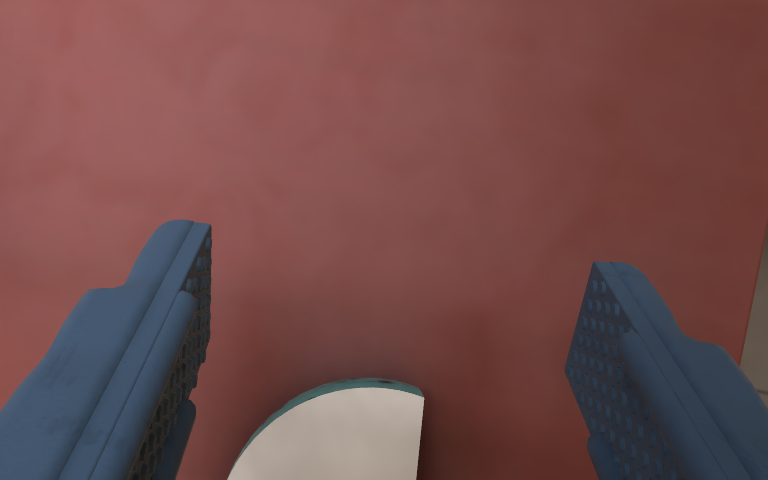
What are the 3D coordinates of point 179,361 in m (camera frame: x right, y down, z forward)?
(-0.034, 0.020, 0.122)

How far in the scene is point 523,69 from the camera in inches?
8.80

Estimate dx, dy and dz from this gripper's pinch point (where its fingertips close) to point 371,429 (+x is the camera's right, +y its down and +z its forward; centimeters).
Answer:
(-0.6, 4.1, 5.2)

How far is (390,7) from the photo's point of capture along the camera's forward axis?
0.723 ft

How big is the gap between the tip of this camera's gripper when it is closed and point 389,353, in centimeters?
7.2

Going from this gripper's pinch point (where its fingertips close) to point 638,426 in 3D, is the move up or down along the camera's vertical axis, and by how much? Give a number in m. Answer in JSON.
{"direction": "down", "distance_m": 0.018}

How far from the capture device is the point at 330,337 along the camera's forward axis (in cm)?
22.0

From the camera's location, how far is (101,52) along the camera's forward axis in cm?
21.5

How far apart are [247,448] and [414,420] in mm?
47

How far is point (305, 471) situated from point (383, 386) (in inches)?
1.26

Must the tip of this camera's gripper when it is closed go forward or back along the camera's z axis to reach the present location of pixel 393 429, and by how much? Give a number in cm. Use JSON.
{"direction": "forward", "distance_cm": 5.2}

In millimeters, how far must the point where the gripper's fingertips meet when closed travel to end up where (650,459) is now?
59

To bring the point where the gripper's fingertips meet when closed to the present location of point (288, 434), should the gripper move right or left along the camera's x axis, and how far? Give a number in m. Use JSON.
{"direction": "left", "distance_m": 0.029}

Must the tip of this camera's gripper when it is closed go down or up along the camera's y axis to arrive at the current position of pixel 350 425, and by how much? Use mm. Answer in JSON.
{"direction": "down", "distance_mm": 39}

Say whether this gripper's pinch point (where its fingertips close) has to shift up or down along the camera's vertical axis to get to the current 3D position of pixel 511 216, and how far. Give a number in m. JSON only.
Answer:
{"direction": "up", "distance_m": 0.020}

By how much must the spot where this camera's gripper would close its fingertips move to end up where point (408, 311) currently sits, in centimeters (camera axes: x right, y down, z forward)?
(0.5, 0.9, 6.9)

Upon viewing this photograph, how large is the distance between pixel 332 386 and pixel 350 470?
0.02 meters

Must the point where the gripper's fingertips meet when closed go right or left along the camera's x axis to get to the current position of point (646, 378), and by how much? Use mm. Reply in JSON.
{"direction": "right", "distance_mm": 39}

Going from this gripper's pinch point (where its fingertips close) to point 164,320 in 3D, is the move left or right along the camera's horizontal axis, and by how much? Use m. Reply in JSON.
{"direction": "left", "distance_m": 0.036}

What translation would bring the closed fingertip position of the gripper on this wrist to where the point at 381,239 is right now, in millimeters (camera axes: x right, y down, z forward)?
(-4, -13, 68)
